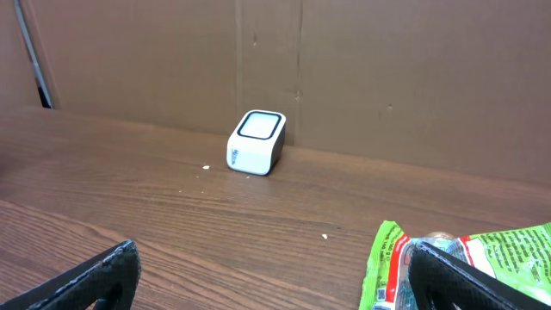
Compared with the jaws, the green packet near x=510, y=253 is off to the right.
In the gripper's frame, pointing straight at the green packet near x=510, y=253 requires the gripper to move down.
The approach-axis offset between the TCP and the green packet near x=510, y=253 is 11 cm.
